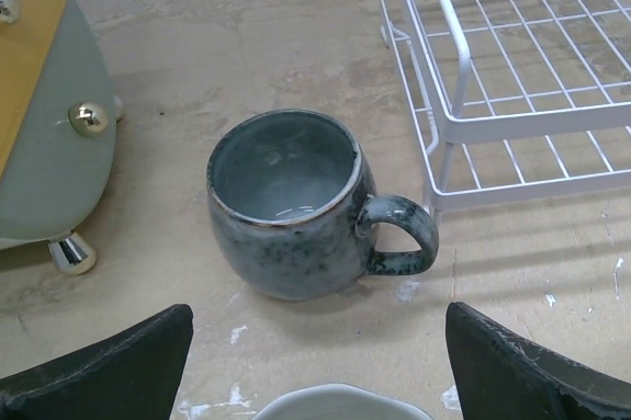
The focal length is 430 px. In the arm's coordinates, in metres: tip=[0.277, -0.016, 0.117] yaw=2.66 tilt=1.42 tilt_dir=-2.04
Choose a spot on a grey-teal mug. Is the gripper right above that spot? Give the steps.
Grey-teal mug: at (283, 253)
Where the gripper would land: (342, 388)
Error right in the image ≈ -0.022 m
Error up in the image ≈ 0.049 m
Image right, in the arm's axes = (cos(yaw), sin(yaw)) = (cos(2.66), sin(2.66)) = (-0.886, 0.463)
Image up, in the arm's axes = (-sin(yaw), cos(yaw)) = (-0.463, -0.886)
Move = error right * image right + error up * image up = -0.022 * (-0.886, 0.463) + 0.049 * (-0.463, -0.886) = (-0.003, -0.054) m
New position = tip + move = (0.277, -0.016) + (-0.003, -0.054) = (0.274, -0.070) m
Distance to move = sqrt((-0.003)^2 + (-0.054)^2) = 0.054 m
Lined up (within 0.02 m)? 0.054 >= 0.02, so no
